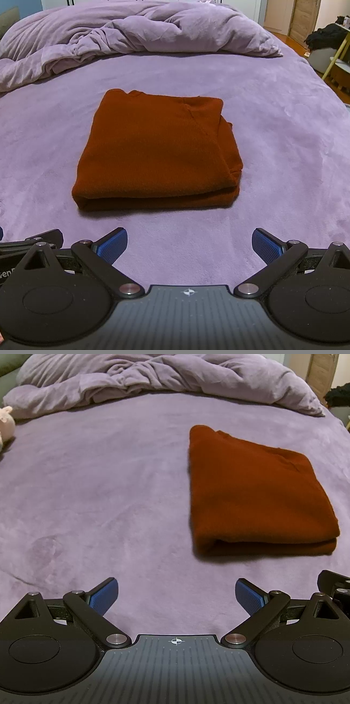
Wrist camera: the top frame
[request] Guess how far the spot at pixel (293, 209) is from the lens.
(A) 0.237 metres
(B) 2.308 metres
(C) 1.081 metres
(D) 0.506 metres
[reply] A
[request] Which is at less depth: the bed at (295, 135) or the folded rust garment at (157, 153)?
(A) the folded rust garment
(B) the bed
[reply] A
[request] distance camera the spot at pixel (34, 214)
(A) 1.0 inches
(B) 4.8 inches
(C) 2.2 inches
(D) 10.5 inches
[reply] D
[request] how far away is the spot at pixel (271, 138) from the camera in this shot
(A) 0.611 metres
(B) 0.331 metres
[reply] B
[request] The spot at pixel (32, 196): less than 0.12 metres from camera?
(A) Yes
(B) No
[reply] B
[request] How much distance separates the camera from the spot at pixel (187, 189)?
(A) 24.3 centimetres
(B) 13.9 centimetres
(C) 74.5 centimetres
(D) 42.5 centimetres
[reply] A
